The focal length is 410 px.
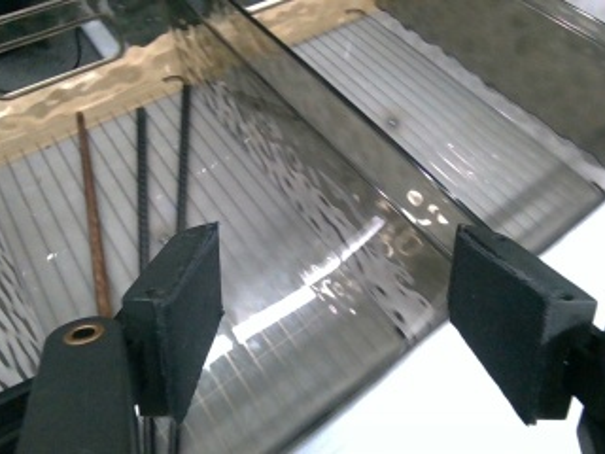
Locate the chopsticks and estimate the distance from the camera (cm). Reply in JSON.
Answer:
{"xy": [140, 190], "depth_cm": 25.2}

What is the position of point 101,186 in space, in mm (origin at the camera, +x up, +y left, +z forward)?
(25, 125, 254)

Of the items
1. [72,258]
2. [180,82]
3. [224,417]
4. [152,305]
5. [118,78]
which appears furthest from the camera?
[180,82]

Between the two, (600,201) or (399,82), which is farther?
(399,82)

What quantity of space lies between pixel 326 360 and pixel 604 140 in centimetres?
22.6

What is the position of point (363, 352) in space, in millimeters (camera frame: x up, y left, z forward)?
(-64, -31, 208)

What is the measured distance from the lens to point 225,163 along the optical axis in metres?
0.266

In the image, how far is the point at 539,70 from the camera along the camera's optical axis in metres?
0.268

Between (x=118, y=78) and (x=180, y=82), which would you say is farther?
(x=180, y=82)

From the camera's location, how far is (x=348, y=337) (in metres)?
0.211

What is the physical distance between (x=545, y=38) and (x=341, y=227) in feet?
0.595

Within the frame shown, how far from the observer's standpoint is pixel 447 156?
0.911ft

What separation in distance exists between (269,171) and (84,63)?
0.459 feet

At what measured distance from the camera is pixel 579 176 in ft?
0.895

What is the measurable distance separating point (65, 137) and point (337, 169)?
19.9 centimetres

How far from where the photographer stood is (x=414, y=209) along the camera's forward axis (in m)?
0.189

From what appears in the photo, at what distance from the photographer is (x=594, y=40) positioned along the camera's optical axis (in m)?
0.233

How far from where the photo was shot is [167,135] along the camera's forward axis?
27.6 cm
